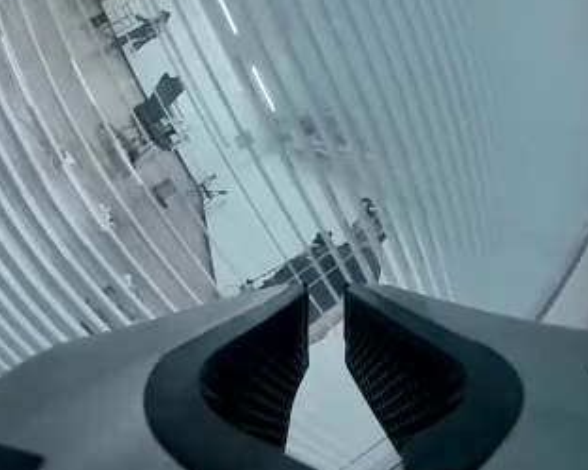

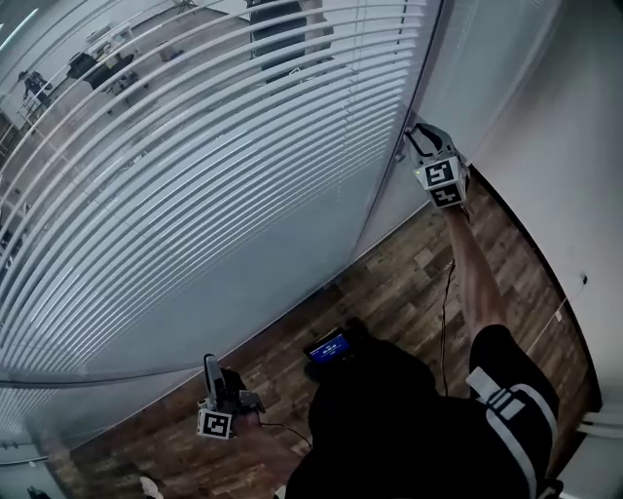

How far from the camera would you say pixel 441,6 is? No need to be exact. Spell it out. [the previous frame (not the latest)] Twenty-two centimetres.
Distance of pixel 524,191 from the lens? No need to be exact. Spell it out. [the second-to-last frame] Forty centimetres.
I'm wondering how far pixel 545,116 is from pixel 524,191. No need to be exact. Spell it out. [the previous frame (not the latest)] Fourteen centimetres.
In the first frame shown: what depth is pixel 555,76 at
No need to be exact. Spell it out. Thirty-four centimetres.
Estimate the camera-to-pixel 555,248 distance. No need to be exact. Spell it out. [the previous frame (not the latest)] Fifty-three centimetres.
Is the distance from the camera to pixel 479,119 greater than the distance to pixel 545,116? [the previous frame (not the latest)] No.
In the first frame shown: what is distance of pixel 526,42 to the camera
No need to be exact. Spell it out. Twenty-nine centimetres.
